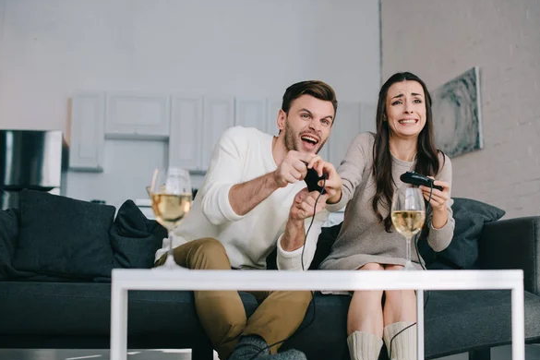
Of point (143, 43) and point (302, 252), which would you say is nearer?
point (302, 252)

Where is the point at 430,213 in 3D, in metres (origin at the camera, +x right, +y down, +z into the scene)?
(0.52, 0.11, 2.03)

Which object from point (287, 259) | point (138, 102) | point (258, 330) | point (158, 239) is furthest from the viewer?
point (138, 102)

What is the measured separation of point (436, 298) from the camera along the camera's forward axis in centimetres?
204

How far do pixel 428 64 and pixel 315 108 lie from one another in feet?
12.0

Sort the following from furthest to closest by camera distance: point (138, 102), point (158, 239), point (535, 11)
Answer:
point (138, 102), point (535, 11), point (158, 239)

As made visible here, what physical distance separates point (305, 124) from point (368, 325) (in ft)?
2.48

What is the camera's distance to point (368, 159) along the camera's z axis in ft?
7.18

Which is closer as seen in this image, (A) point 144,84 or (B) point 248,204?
(B) point 248,204

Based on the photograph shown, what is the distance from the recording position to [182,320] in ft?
6.30

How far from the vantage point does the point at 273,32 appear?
262 inches

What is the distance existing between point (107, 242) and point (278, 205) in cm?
79

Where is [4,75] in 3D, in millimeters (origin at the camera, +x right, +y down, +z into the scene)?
(-2621, -1033, 6183)

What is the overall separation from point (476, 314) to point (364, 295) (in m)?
0.44

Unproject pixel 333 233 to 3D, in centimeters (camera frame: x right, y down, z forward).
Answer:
(26, 22, 260)

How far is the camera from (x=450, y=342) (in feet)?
6.45

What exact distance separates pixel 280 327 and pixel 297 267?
291mm

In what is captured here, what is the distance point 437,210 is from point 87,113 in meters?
4.64

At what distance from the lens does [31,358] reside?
3316 mm

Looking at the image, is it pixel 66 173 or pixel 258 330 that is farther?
pixel 66 173

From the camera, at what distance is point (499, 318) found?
2037mm

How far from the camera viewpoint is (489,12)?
182 inches

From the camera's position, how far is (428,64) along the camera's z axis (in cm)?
557
